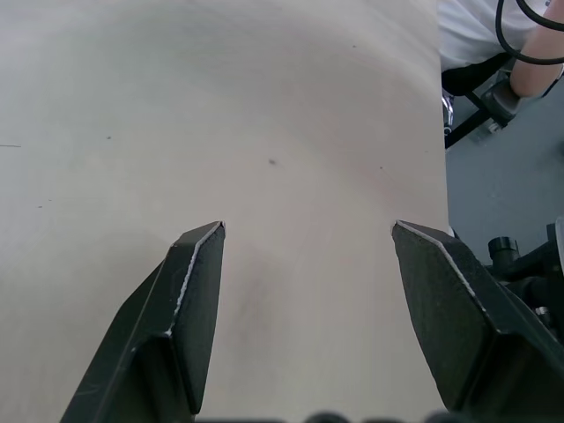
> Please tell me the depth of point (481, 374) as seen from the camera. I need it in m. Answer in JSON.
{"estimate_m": 0.060}
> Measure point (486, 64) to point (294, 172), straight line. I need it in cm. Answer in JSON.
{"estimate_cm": 96.1}
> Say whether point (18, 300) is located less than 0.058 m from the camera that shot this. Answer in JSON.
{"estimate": false}
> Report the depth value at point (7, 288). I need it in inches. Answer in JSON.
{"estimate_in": 4.3}
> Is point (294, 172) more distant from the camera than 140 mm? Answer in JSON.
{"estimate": true}
